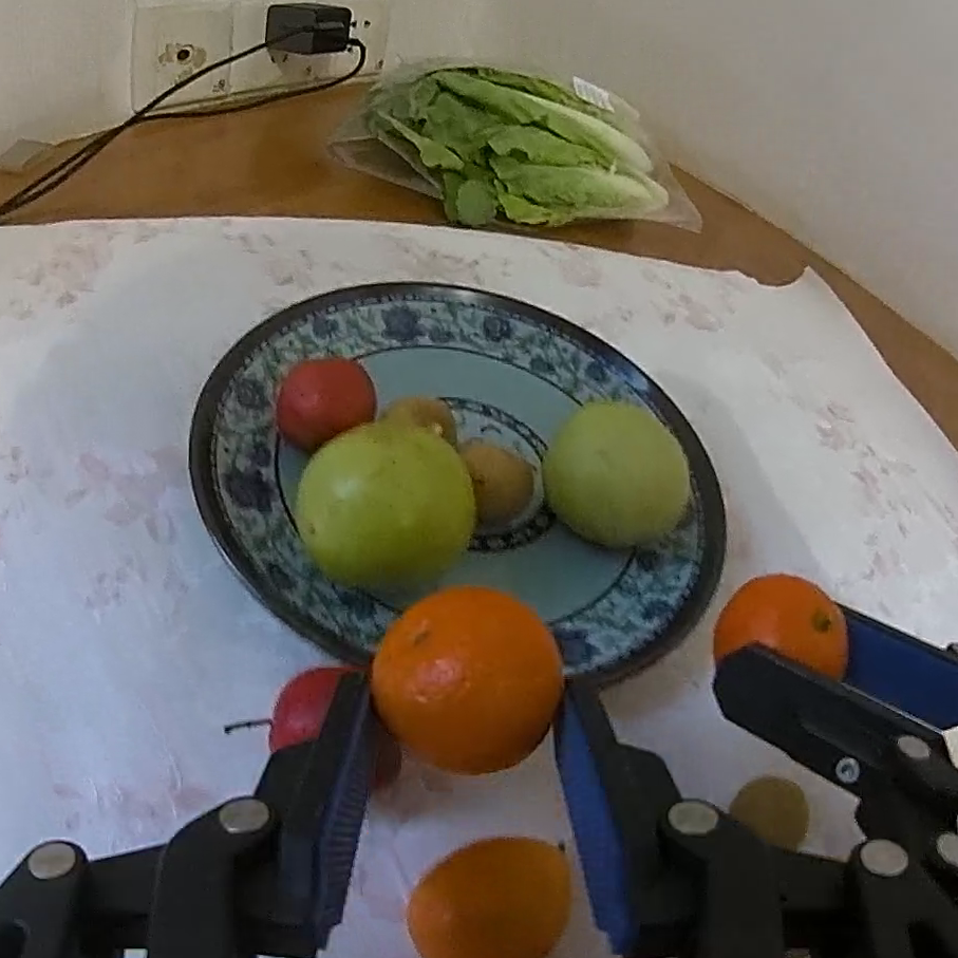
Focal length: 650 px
### Given that the red fruit at [325, 398] won't move, must the plastic bag at [513, 146] go left or right to reach it? Return JSON.
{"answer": "left"}

### To be placed on the orange at [466, 675], does the blue patterned plate at [507, 365] have to go down or up in the frame? Return JSON.
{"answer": "down"}

### quick one: does the blue patterned plate at [507, 365] move right or left to get to the red fruit at [325, 398]? Return JSON.
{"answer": "left"}

